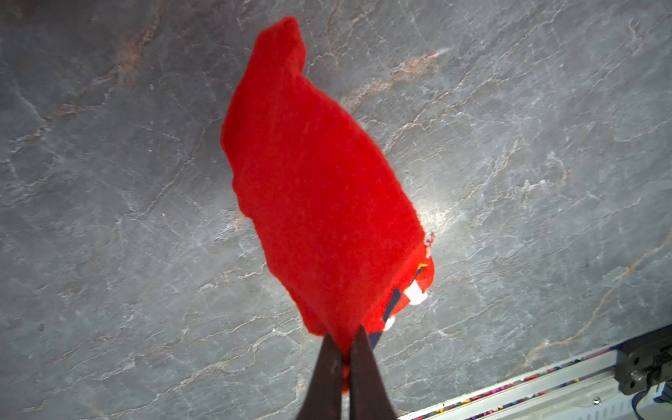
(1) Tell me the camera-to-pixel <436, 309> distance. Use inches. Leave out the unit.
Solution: 8
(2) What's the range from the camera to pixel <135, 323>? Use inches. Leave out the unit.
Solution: 7
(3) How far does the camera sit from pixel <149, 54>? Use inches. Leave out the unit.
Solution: 5
